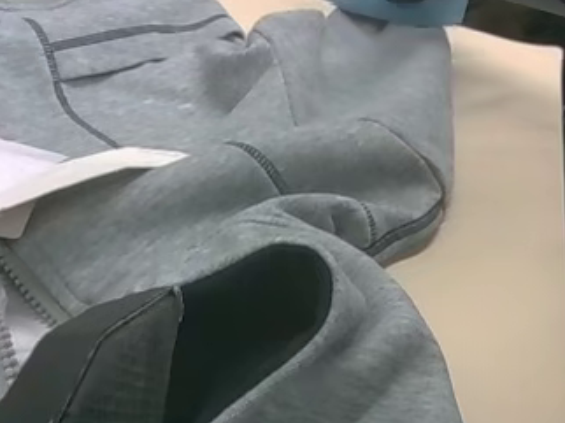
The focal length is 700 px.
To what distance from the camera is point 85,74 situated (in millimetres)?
390

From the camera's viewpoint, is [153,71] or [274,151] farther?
[153,71]

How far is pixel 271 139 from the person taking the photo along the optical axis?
0.31 metres

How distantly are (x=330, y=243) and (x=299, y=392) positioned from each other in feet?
0.24

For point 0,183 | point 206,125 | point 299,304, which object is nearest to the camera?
point 299,304

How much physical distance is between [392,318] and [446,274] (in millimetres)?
117

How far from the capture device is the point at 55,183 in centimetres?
26.1

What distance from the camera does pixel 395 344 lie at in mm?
203

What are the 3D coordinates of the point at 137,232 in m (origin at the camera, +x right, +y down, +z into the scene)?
(-0.055, 0.008, 0.269)

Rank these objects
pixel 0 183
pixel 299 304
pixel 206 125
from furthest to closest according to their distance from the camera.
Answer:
pixel 206 125 → pixel 0 183 → pixel 299 304

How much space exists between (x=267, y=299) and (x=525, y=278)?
18.7 centimetres

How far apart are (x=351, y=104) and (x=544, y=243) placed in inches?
5.28

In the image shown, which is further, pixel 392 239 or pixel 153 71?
pixel 153 71

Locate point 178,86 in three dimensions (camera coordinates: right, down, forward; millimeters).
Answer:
(-59, -71, 410)

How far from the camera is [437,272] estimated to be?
1.037ft

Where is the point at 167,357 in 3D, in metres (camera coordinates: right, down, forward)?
(-0.016, 0.020, 0.096)

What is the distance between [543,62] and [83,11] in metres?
0.39

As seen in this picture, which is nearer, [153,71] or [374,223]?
[374,223]

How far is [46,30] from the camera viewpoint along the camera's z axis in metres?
0.41

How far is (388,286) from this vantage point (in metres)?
0.22

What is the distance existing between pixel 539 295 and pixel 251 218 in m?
0.15

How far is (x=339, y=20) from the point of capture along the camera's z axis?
49.1cm

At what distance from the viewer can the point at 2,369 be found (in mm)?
211
